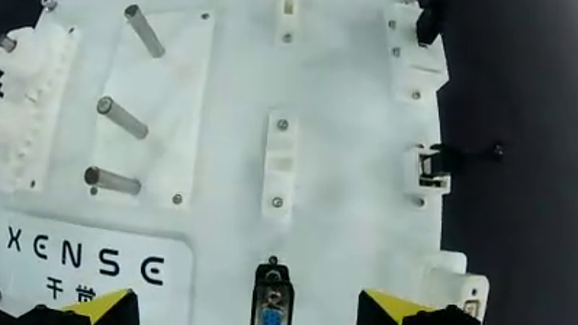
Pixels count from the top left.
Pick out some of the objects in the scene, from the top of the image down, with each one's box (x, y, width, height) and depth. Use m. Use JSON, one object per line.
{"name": "white plastic block", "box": [383, 3, 66, 100], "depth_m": 0.143}
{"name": "metal peg", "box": [123, 4, 43, 54], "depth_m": 0.124}
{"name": "metal peg", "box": [96, 96, 52, 43], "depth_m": 0.113}
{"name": "white plastic block", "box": [261, 109, 38, 114], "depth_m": 0.155}
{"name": "white plastic block", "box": [402, 145, 50, 64], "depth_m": 0.142}
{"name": "metal peg", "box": [84, 167, 57, 29], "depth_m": 0.111}

